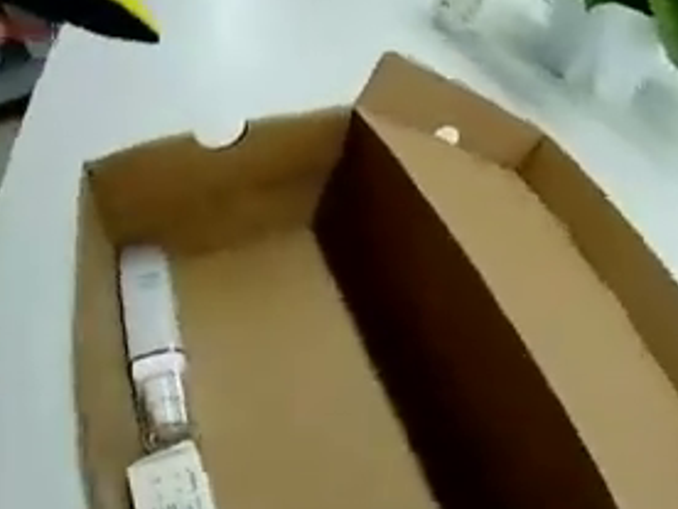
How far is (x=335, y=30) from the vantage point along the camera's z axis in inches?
24.13

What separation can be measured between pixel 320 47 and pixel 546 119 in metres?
0.261

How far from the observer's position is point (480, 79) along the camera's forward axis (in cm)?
53.9

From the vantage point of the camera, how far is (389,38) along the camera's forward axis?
1.998ft

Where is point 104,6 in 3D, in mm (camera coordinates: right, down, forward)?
(-117, -132, 225)

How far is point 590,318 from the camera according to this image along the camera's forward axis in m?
0.243

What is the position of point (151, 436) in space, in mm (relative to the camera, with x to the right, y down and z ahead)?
(-87, 80, 216)

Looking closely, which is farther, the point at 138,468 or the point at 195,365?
the point at 195,365

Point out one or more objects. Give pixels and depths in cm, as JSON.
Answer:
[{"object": "shoe box", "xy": [404, 438], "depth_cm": 23.8}]

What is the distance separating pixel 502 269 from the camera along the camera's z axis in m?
0.217

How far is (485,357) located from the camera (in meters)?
0.201

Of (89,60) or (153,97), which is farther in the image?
(89,60)

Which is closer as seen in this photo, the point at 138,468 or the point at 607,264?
the point at 138,468

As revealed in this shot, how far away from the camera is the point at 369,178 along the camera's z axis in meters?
0.287

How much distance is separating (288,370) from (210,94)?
1.055ft

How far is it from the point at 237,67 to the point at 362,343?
372 millimetres

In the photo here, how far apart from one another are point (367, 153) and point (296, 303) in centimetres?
9.3

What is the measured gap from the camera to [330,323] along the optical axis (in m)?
0.285
